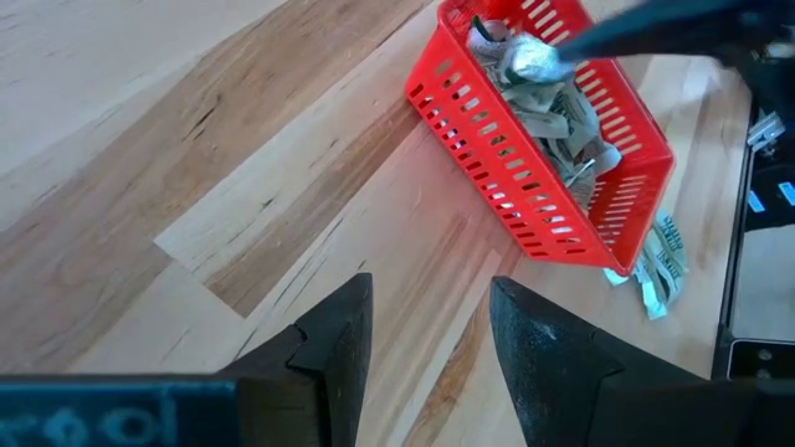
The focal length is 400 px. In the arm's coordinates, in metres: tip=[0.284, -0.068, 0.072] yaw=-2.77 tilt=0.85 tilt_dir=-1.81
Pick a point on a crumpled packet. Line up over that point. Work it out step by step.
Crumpled packet: at (527, 58)
Going straight down, the gripper lands at: (326, 319)
Error right in the image: about 0.076 m
Error up in the image: about 0.128 m
Image right, in the arm's axes = (cos(yaw), sin(yaw)) = (cos(-2.77), sin(-2.77)) = (-0.932, -0.363)
Image up, in the arm's axes = (-sin(yaw), cos(yaw)) = (0.363, -0.932)
Move = error right * image right + error up * image up = 0.076 * (-0.932, -0.363) + 0.128 * (0.363, -0.932) = (-0.024, -0.147) m
Goal = tip + move = (0.284, -0.068) + (-0.024, -0.147) = (0.260, -0.215) m
Distance to move = sqrt((-0.024)^2 + (-0.147)^2) = 0.149 m
Already lined up (within 0.02 m)? 0.149 >= 0.02, so no
